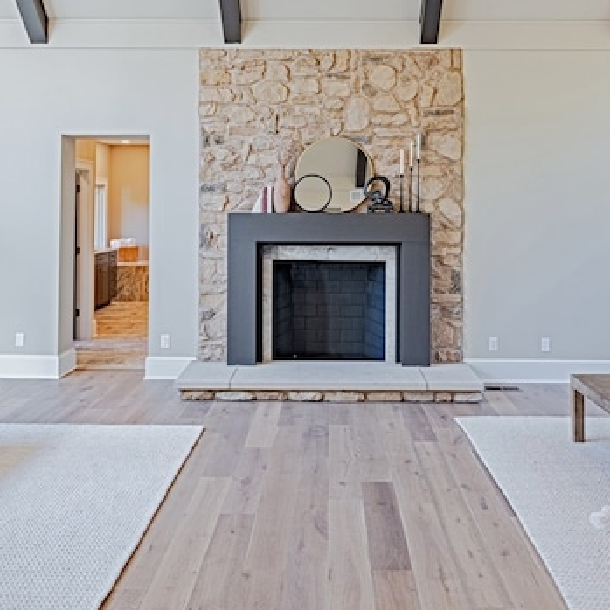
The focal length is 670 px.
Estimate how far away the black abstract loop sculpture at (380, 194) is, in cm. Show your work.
Endpoints: (378, 174), (378, 213)
Physical span: about 33.5 cm
Span in pixels = 213 - 174 = 39 px
Distance = focal length * physical span / span in pixels = 670 * 33.5 / 39 = 575.5 cm
